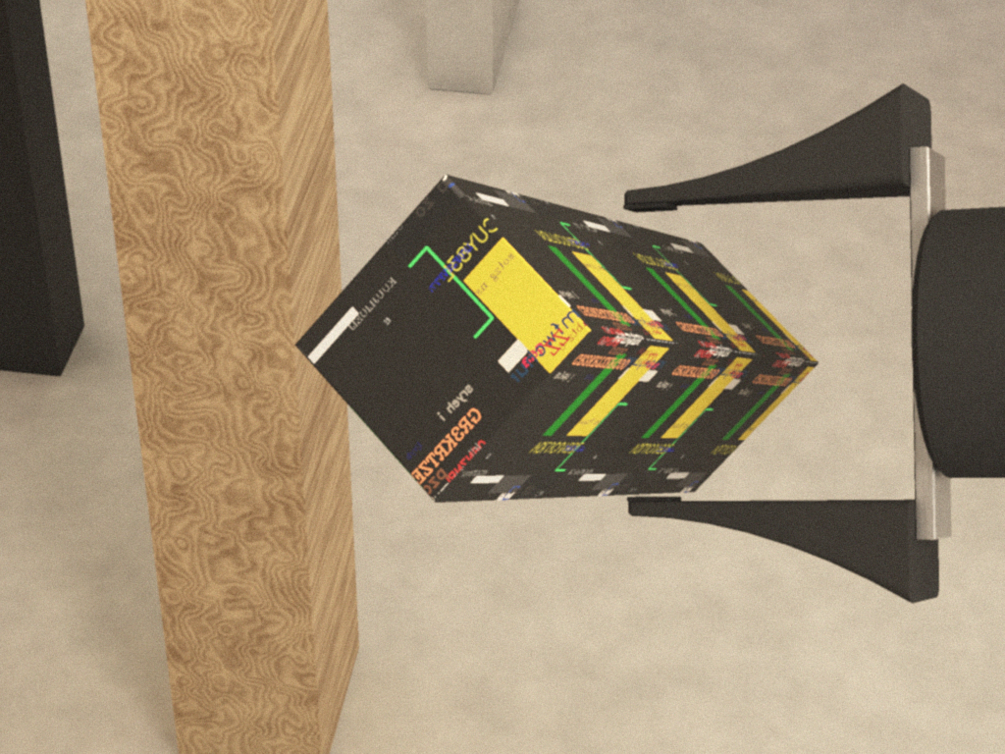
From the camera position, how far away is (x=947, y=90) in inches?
112.22

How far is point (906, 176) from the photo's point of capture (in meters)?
0.695

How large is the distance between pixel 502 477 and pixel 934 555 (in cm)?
14.2

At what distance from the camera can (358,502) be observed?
2.283 m

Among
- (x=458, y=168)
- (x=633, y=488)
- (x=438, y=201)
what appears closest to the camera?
(x=438, y=201)

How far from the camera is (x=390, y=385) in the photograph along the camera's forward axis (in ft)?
2.130

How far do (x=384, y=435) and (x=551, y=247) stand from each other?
7.2 cm

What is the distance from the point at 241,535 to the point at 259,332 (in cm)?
20.7

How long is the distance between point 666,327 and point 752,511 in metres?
0.064

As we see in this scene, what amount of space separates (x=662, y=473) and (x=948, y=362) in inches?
6.11

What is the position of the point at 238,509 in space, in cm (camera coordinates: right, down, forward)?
(-20.4, 10.2, 182.5)

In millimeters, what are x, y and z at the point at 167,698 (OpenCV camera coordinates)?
(-295, 283, 2085)

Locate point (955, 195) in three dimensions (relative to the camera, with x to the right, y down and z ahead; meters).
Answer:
(0.513, -0.205, 2.681)

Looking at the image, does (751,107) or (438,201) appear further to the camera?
(751,107)

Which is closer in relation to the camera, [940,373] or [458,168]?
[940,373]

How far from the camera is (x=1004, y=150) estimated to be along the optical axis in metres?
2.752

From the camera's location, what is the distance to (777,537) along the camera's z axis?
2.325 ft

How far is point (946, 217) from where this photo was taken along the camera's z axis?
687mm

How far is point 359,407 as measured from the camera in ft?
2.142

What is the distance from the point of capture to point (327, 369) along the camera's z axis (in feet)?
2.156

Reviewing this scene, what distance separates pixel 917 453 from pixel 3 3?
5.246 ft

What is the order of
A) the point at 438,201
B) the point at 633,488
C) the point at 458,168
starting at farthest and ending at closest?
1. the point at 458,168
2. the point at 633,488
3. the point at 438,201
